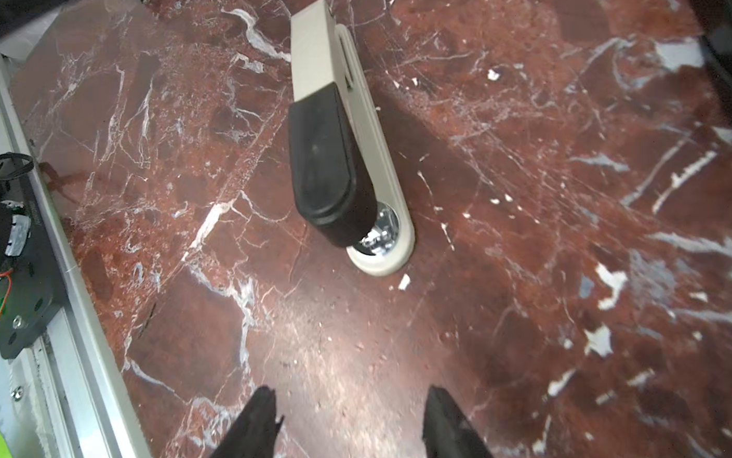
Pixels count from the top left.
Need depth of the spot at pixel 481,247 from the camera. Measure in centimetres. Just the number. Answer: 17.4
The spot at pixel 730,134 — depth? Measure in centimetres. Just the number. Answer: 14.9
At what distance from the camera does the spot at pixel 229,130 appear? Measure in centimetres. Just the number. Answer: 24.9
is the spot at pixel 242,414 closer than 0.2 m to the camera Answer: Yes
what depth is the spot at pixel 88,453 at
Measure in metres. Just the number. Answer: 0.233
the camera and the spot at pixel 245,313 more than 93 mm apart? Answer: Yes
